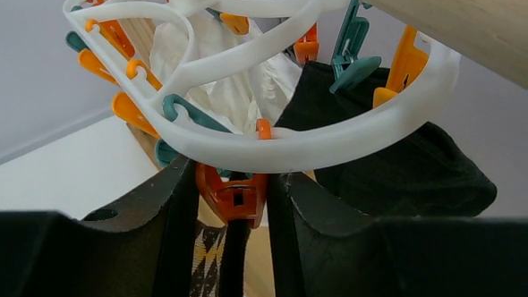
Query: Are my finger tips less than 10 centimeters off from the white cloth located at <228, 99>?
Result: No.
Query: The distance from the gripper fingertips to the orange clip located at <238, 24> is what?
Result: About 9.2 centimeters.
